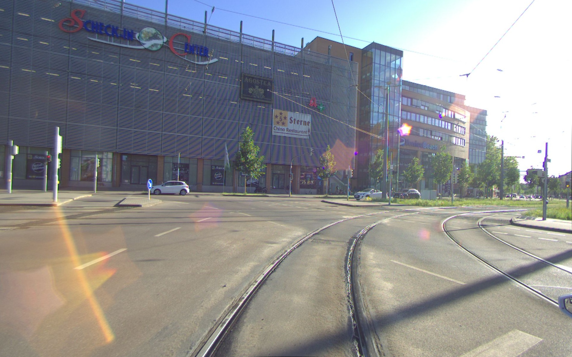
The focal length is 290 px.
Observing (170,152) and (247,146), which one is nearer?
(247,146)

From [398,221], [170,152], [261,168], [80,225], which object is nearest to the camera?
[80,225]

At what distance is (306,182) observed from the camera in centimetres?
5041

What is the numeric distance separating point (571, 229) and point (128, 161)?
44927 mm

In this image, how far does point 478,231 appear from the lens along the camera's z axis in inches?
409

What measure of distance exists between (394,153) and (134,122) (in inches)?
1899

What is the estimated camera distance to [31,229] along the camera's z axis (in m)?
6.52

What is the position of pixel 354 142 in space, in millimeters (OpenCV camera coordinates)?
(13802, -7608, 61087)

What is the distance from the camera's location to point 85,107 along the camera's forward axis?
1444 inches

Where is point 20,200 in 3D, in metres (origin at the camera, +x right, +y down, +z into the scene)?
(-11.37, 0.80, 12.44)

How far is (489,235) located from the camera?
31.4ft

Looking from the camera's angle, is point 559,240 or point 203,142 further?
point 203,142

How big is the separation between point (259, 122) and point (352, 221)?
36.7 m

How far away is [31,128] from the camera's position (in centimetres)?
3445

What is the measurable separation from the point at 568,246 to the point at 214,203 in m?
14.8

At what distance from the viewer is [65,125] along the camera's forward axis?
35.9 metres

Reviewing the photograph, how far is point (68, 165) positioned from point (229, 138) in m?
20.4

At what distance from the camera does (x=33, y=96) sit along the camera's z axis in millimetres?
34438

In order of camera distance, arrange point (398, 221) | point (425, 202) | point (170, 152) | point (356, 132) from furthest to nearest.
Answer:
point (356, 132) → point (170, 152) → point (425, 202) → point (398, 221)

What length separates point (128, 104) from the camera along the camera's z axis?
38528 mm

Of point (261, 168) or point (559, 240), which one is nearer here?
point (559, 240)

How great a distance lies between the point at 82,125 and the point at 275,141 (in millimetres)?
26047

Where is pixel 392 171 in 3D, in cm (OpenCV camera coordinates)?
(904, -74, 2543)
